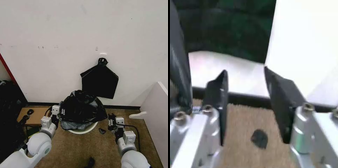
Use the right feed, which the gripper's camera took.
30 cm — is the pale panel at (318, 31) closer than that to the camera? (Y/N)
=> N
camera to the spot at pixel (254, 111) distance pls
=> 61.2 cm
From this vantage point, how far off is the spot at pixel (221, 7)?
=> 37.4 cm
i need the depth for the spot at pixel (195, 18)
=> 38.7 cm
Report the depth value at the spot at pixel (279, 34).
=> 45.5 cm
